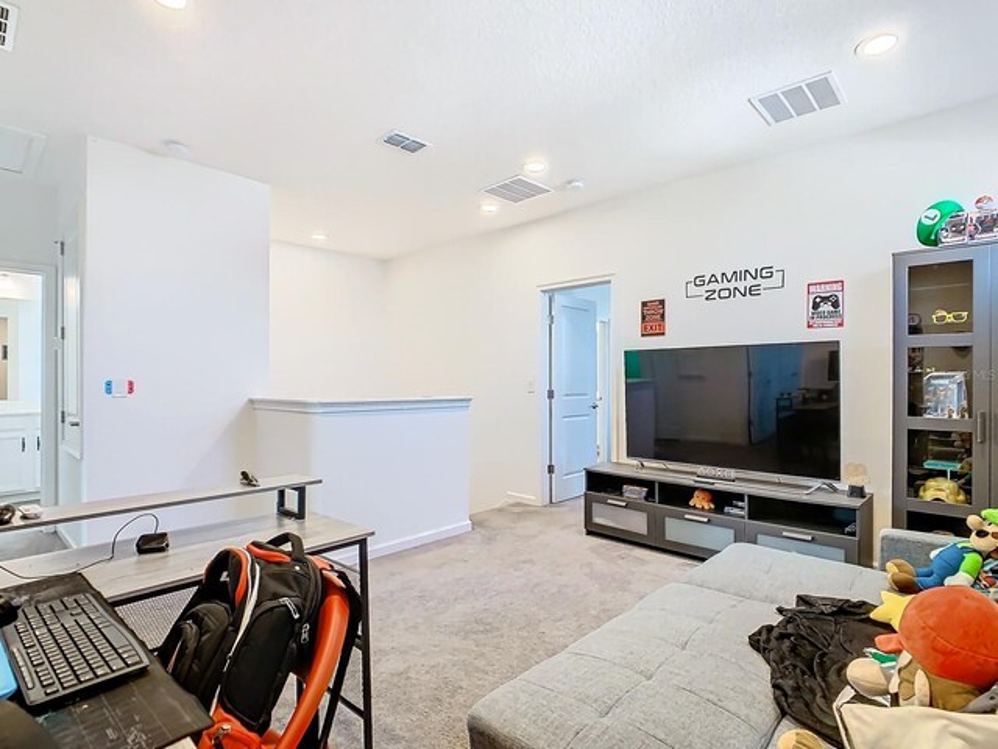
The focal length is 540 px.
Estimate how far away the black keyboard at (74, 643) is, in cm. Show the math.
Opposite edges: (16, 685), (140, 642)
True size ≈ 23.8 cm
Size in the image = √((140 − 16)² + (685 − 642)²) = 131 px
Depth = focal length × true size ÷ size in the image = 540 × 23.8 ÷ 131 = 98.1 cm
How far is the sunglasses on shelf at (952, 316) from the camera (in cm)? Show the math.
Opposite edges: (931, 316), (969, 316)
True size ≈ 20.3 cm
Size in the image = 969 − 931 = 38 px
Depth = focal length × true size ÷ size in the image = 540 × 20.3 ÷ 38 = 288.5 cm
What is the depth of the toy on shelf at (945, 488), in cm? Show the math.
Opposite edges: (918, 490), (967, 496)
True size ≈ 26.0 cm
Size in the image = √((967 − 918)² + (496 − 490)²) = 49 px
Depth = focal length × true size ÷ size in the image = 540 × 26.0 ÷ 49 = 286.5 cm
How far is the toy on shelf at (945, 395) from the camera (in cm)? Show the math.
Opposite edges: (945, 371), (945, 418)
True size ≈ 25.1 cm
Size in the image = 418 − 371 = 47 px
Depth = focal length × true size ÷ size in the image = 540 × 25.1 ÷ 47 = 288.4 cm
